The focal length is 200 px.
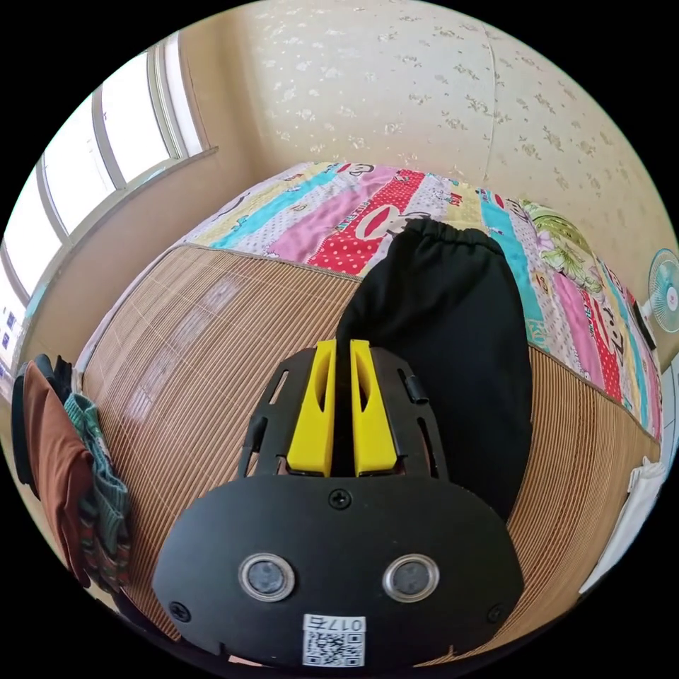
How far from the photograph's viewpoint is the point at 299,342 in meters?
0.271

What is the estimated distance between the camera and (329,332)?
271 millimetres

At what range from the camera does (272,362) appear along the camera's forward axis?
26.3cm
